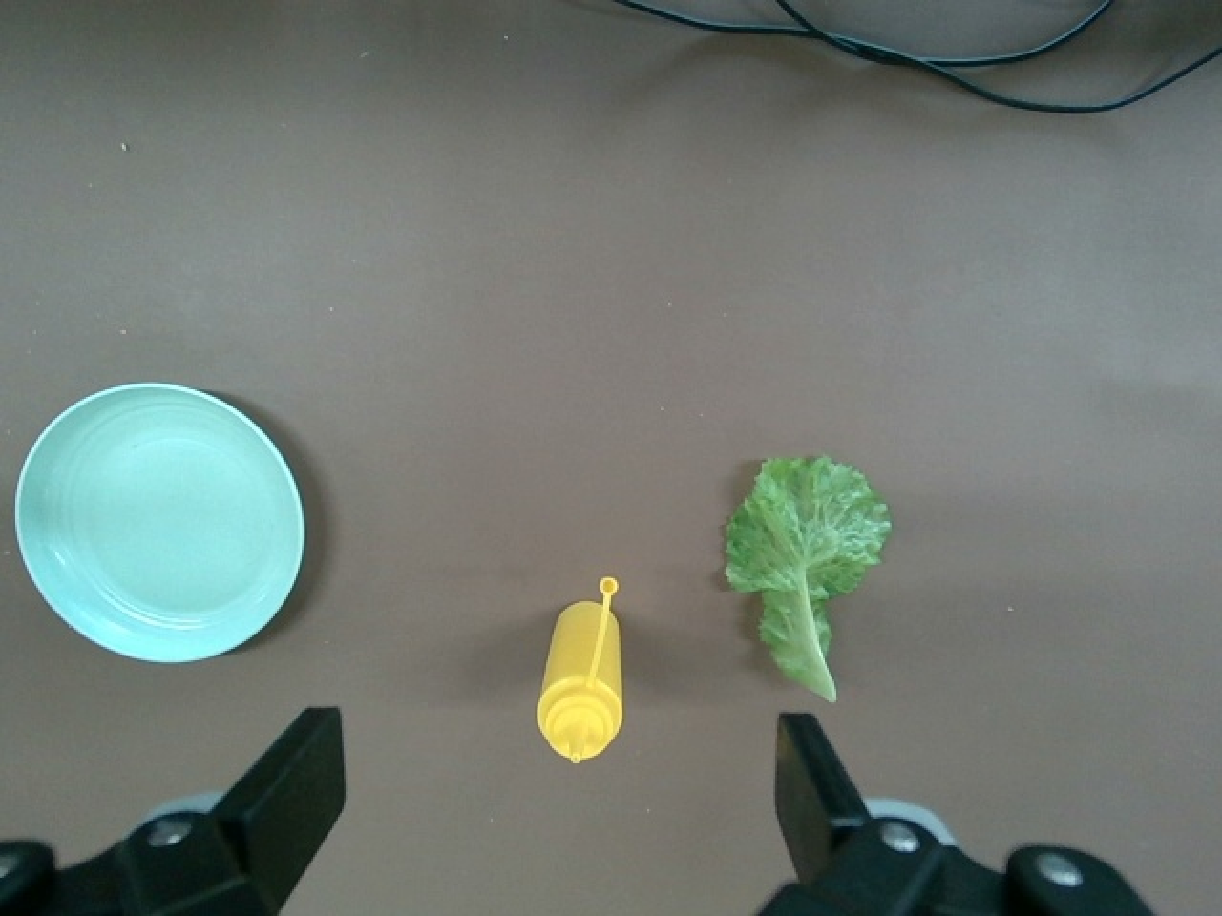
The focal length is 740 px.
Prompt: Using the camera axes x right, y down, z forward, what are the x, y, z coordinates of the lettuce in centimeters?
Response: (13.8, 5.2, 52.7)

